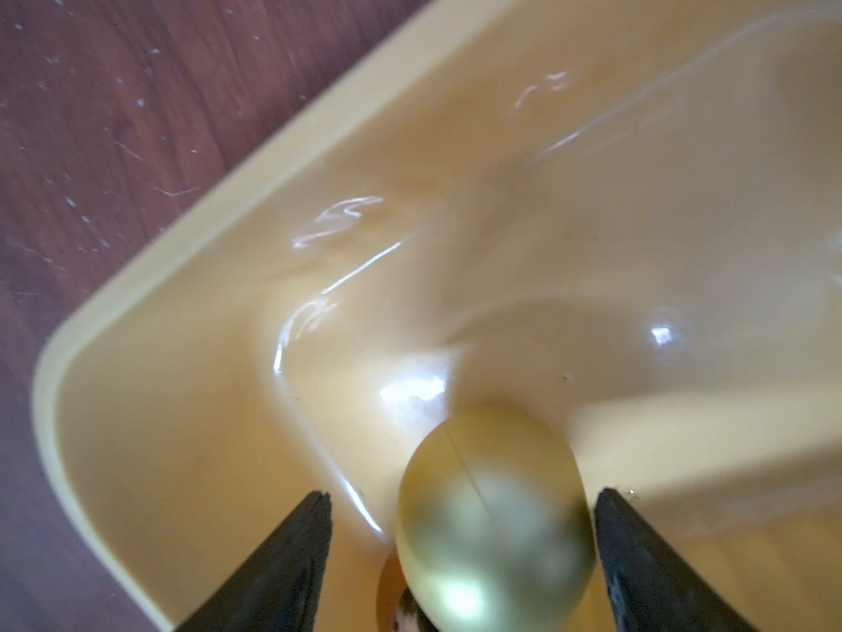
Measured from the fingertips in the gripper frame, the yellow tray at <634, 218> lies 48 millimeters to the right, 64 millimeters up and 40 millimeters forward.
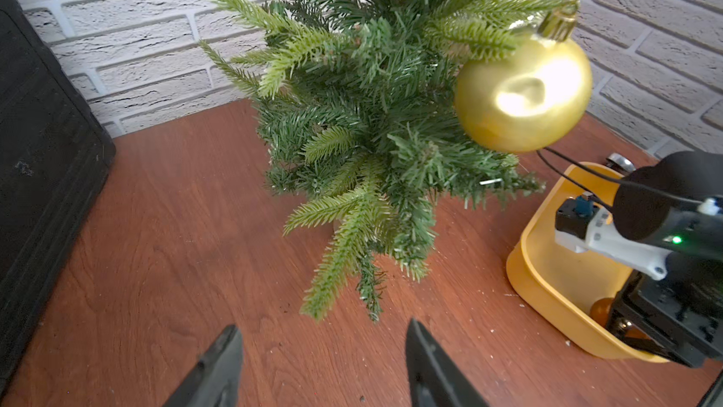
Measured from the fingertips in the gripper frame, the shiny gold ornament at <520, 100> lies 82 millimeters to the right, 57 millimeters up and 58 millimeters forward.
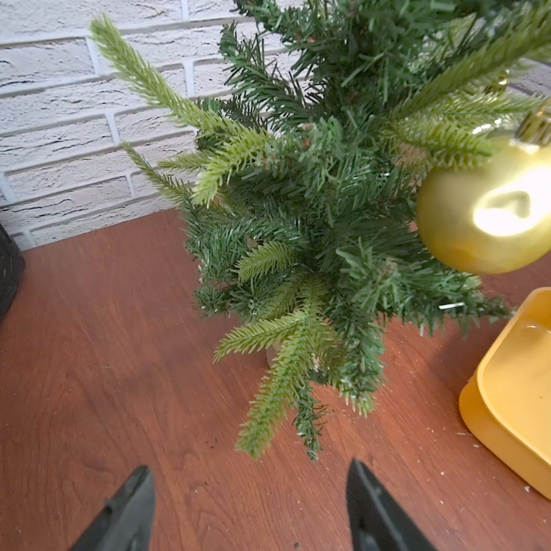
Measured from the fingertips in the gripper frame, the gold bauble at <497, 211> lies 92 millimeters to the right, 59 millimeters up and 57 millimeters forward.
